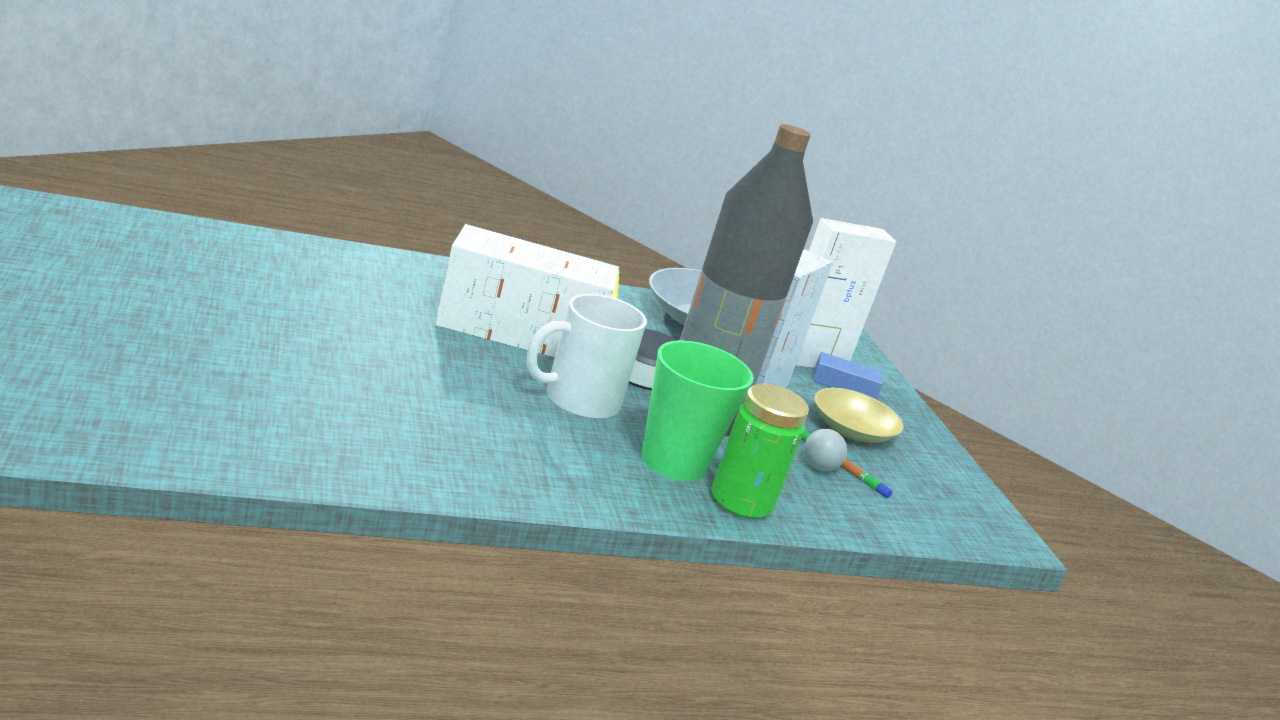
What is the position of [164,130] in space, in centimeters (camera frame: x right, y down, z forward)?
(-150.4, -72.6, 368.4)

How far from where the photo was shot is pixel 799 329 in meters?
1.276

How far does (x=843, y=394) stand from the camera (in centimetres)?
130.9

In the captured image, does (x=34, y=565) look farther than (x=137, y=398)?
Yes

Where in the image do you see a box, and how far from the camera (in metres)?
(845, 287), 1.358 metres

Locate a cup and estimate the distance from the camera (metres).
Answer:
(691, 407), 1.038 metres

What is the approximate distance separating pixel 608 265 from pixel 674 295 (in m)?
0.217

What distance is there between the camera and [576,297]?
1.147 metres

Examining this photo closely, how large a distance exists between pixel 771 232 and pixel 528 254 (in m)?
0.280

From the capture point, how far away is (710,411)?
3.411 feet

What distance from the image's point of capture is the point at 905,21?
11.112ft

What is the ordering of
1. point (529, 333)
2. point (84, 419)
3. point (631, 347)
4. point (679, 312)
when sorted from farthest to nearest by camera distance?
point (679, 312)
point (529, 333)
point (631, 347)
point (84, 419)

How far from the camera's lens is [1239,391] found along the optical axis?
10.028ft

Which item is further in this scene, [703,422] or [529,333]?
[529,333]

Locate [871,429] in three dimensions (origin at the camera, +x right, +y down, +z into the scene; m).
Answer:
(0.255, 0.077, 1.283)

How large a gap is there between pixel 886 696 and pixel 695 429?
1366 mm

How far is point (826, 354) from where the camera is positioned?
1385 mm

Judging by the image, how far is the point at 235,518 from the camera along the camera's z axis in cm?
89.6

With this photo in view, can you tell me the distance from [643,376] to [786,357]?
0.558ft
